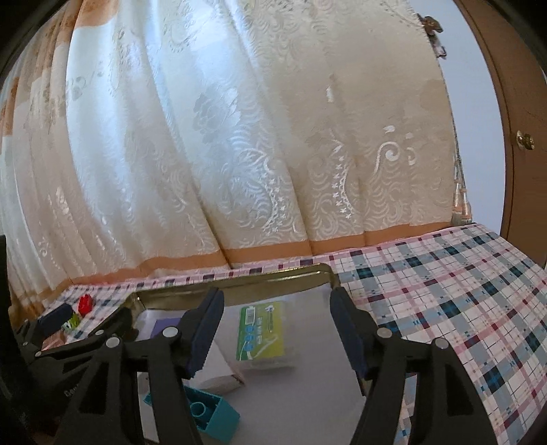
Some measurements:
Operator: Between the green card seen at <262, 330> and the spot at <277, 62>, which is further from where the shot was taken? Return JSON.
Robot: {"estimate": "spot at <277, 62>"}
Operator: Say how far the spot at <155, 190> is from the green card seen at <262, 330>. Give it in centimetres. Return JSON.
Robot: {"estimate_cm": 28.6}
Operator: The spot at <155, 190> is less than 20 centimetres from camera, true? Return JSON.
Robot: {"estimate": false}
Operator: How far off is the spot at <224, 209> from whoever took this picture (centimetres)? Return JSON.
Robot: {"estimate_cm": 33.7}
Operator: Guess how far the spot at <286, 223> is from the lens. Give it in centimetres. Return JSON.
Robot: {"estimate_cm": 33.3}
